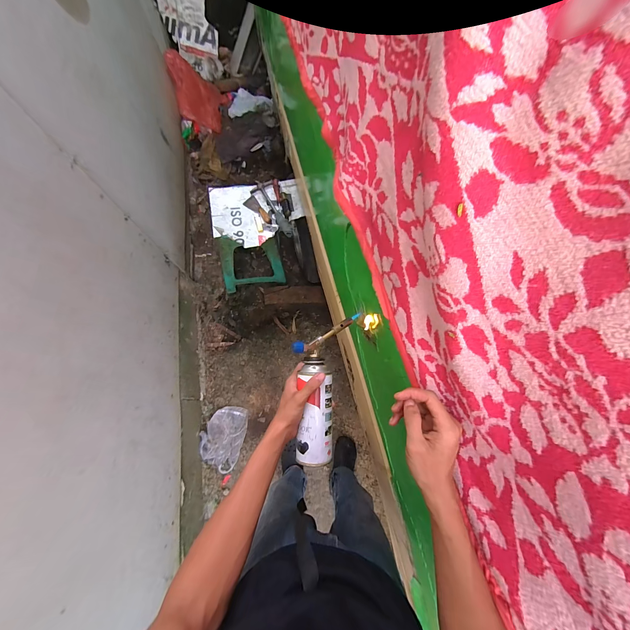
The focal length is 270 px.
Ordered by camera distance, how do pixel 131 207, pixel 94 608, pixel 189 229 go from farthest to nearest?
1. pixel 189 229
2. pixel 131 207
3. pixel 94 608

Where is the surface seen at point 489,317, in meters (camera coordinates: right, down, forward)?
(0.173, 0.003, 0.265)

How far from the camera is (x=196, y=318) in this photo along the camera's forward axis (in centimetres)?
135.8

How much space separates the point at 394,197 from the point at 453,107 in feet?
0.461

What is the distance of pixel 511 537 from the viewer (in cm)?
29.2

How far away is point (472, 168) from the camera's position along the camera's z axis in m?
0.233

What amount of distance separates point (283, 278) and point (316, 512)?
107.4 centimetres

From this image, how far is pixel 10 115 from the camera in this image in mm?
543

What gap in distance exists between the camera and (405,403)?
14.12 inches

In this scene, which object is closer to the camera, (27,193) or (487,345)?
(487,345)

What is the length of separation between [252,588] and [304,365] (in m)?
0.317

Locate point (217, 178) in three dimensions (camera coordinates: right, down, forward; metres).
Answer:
(-0.564, -0.793, 1.546)

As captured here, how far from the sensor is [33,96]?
0.582 metres

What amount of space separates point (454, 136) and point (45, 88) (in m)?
0.900

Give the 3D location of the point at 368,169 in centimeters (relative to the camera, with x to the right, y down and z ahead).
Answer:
(8.3, -22.5, 41.3)

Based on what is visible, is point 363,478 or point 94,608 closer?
point 94,608

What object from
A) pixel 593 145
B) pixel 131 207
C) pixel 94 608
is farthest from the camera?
pixel 131 207

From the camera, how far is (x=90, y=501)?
59.8 centimetres

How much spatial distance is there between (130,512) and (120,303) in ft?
1.886

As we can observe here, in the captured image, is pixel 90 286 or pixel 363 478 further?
pixel 363 478

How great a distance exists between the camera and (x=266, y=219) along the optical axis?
1035 mm

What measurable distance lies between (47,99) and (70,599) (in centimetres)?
105.4

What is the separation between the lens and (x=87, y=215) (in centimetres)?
71.3
